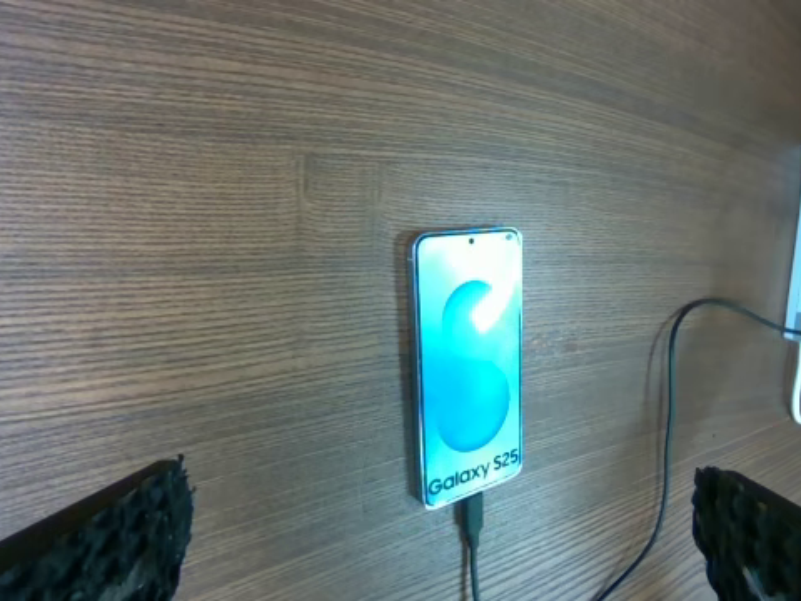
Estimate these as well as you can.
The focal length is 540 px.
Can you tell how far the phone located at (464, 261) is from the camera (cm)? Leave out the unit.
27.6
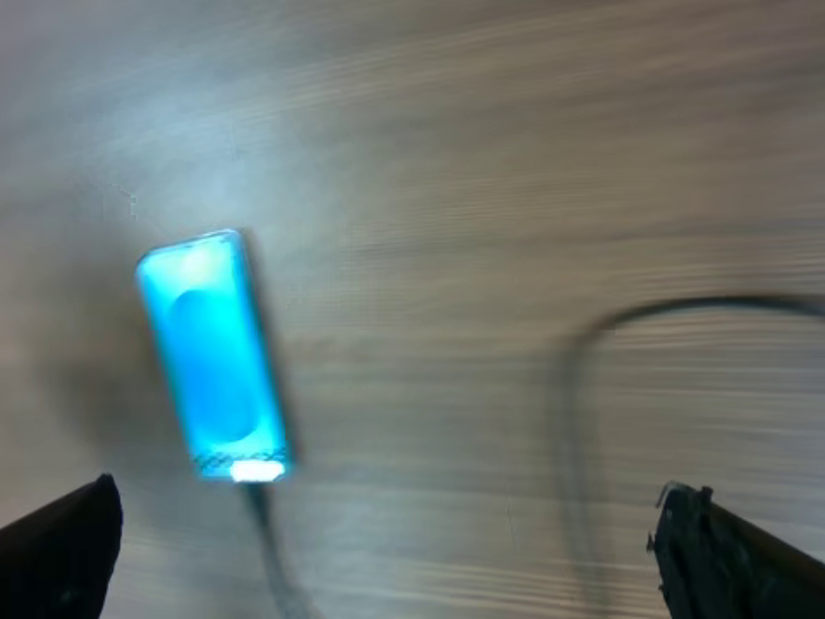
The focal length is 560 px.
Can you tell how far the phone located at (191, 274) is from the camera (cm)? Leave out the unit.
31.8
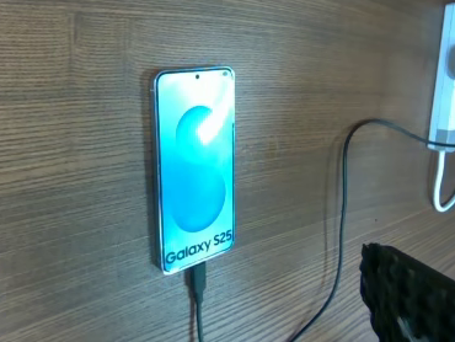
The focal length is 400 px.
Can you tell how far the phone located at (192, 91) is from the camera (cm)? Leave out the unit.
27.6
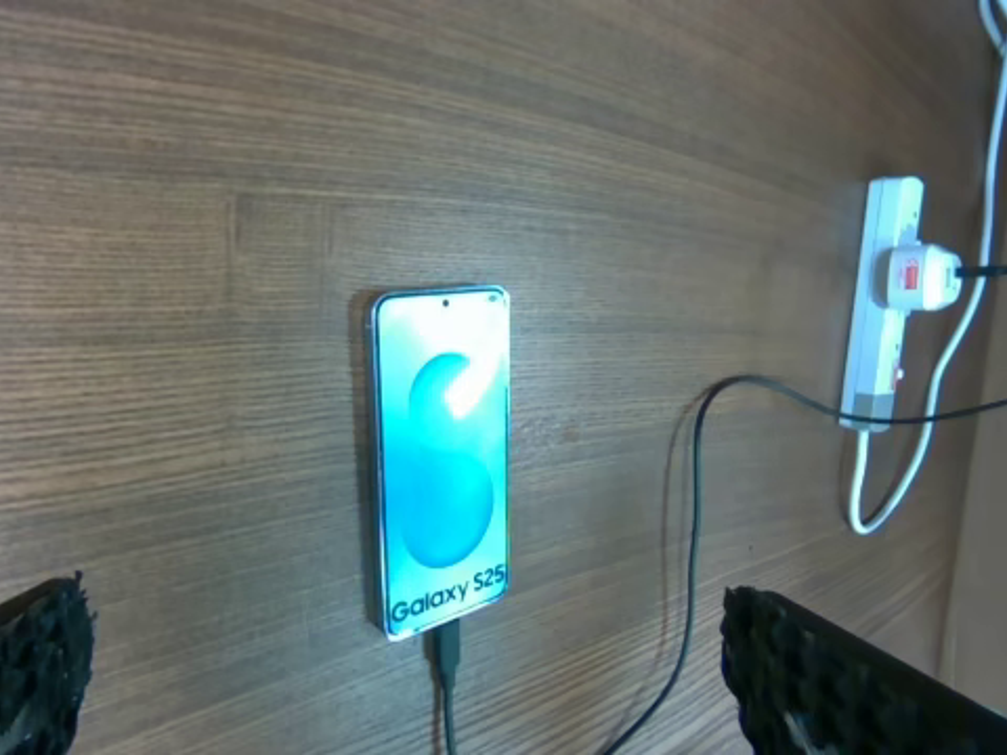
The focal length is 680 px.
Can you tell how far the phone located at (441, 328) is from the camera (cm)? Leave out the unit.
27.8
